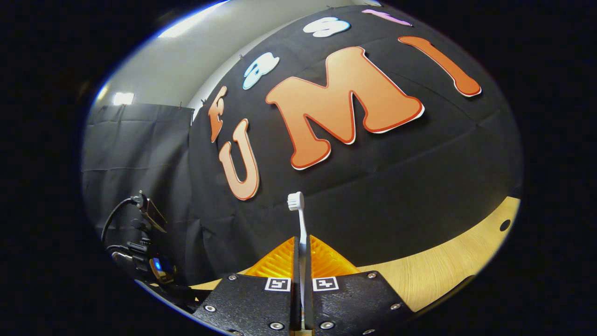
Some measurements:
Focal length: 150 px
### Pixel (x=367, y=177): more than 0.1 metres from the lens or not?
Yes.

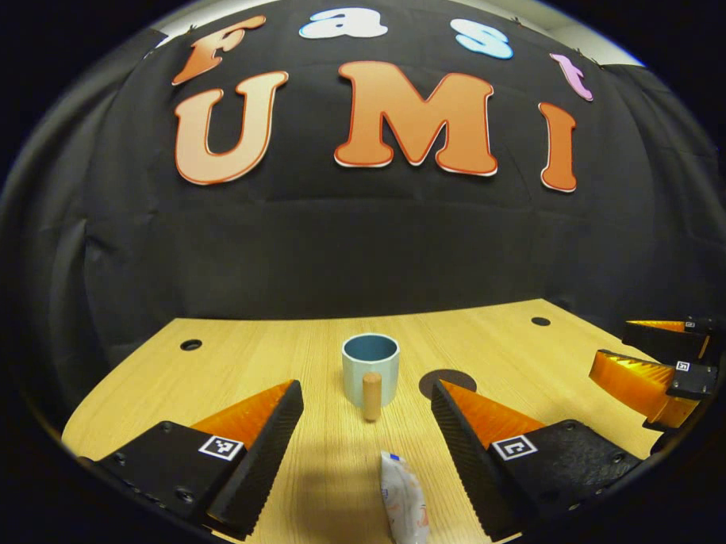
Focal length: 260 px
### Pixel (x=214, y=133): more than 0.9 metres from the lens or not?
No.

